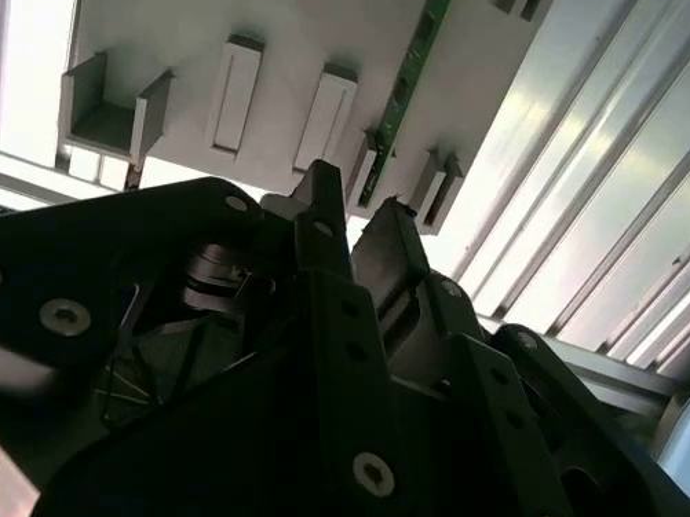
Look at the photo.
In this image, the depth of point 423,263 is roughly 0.129 m.
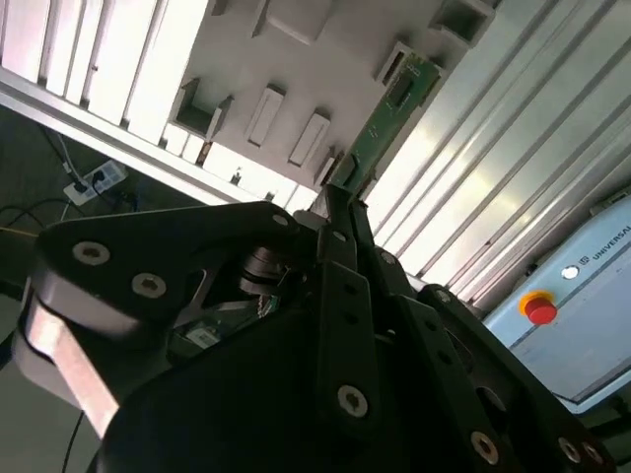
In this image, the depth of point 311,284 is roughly 0.096 m.
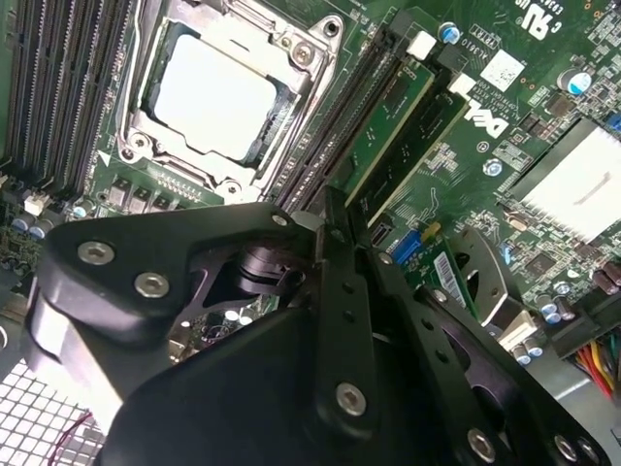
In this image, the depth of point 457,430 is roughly 0.066 m.
